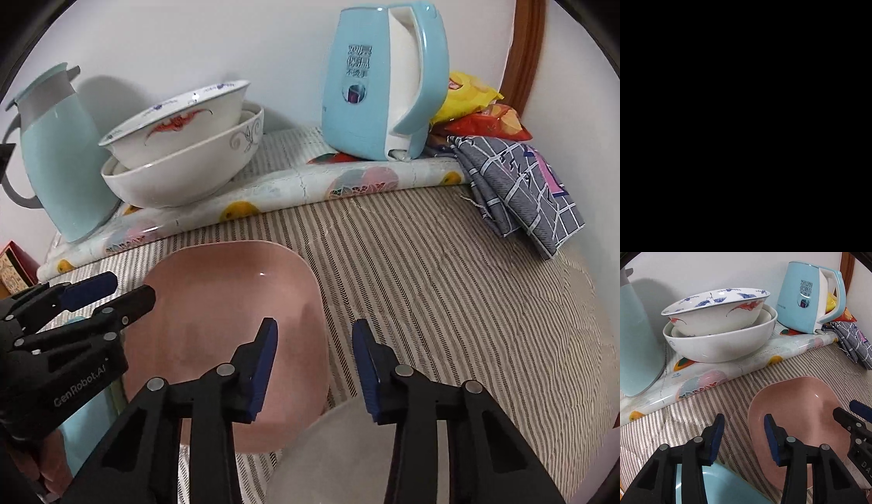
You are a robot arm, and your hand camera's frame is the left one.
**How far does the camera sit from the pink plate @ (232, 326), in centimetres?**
approximately 16.4 cm

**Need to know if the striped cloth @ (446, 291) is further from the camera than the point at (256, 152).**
no

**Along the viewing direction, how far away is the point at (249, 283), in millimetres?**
approximately 180 mm

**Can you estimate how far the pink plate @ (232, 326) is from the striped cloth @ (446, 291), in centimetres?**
approximately 17.6 cm

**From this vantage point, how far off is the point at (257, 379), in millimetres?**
approximately 76 mm

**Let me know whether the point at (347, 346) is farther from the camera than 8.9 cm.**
yes

